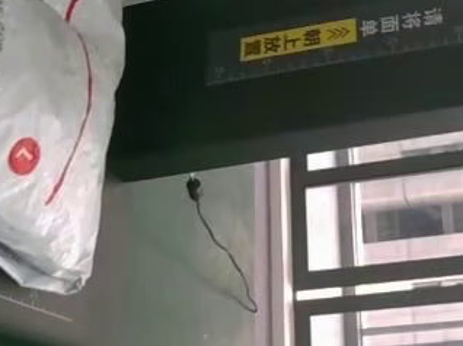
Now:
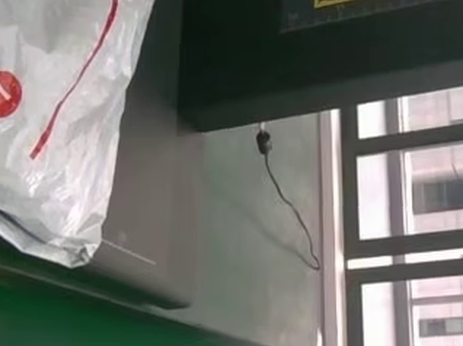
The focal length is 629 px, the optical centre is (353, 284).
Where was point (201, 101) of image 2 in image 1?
[124, 151]
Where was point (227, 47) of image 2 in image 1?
[153, 97]
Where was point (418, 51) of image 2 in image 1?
[344, 108]
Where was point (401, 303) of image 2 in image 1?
[350, 333]
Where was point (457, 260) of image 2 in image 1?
[407, 292]
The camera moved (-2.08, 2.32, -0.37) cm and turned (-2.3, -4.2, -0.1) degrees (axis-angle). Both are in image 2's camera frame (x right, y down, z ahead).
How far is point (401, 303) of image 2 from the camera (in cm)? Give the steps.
Match in image 1: (350, 333)
Lens distortion: small
Corrected for the turn = (350, 333) rotated by (2.3, 4.2, 0.1) degrees = (396, 308)
Parallax in x = 396 - 401 = -5 px, too small to triangulate
Depth by eye: about 311.4 cm
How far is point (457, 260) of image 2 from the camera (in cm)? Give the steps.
Match in image 1: (407, 292)
Lens distortion: small
Corrected for the turn = (407, 292) rotated by (2.3, 4.2, 0.1) degrees = (454, 267)
Parallax in y = 267 - 260 = 7 px, too small to triangulate
Depth by eye: about 304.2 cm
